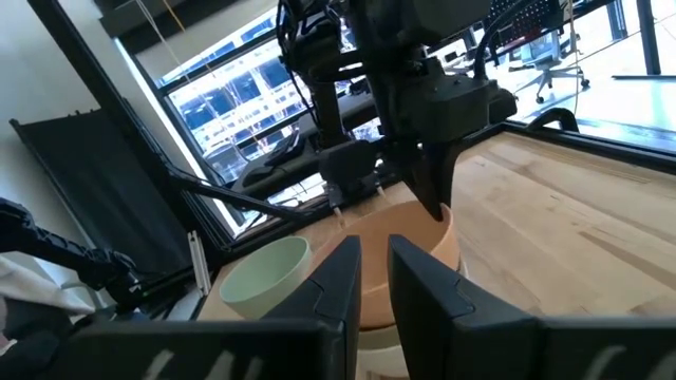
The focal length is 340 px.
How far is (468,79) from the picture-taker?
0.291m

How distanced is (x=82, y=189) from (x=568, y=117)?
3.234 metres

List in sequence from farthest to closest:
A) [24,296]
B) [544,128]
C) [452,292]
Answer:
1. [24,296]
2. [544,128]
3. [452,292]

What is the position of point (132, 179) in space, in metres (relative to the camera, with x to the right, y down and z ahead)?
(-1.873, -0.097, 2.992)

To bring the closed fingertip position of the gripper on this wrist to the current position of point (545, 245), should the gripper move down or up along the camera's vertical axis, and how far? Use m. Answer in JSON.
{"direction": "down", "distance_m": 0.046}

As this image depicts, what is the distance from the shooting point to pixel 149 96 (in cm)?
336.2

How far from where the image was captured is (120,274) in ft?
2.733

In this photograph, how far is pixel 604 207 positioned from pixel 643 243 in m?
0.082

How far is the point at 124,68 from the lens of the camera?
325.5 cm

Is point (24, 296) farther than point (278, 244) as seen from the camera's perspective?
Yes

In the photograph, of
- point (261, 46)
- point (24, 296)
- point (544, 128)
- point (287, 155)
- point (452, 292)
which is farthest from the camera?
point (261, 46)

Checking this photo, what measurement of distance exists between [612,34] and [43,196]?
16.701 ft

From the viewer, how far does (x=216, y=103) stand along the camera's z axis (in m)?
3.520

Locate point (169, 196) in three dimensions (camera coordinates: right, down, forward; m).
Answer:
(-0.398, 0.013, 0.772)

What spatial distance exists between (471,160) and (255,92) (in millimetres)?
3193

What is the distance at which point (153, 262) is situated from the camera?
2940 mm

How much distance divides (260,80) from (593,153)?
339.3cm

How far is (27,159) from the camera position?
2.451m

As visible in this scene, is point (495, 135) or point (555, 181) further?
point (495, 135)

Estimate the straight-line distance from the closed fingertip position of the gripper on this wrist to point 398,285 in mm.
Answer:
20

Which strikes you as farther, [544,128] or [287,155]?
[287,155]

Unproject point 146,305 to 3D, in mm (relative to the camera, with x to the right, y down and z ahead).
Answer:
(-510, 294, 869)

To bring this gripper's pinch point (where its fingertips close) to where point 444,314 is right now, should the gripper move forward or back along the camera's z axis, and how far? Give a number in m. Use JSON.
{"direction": "back", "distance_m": 0.048}

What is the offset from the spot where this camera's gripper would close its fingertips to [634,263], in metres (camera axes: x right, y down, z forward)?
(0.267, 0.051, 0.216)

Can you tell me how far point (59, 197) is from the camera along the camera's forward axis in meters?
2.541

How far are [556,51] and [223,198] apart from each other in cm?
378.7

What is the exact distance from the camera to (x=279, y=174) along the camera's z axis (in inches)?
46.83
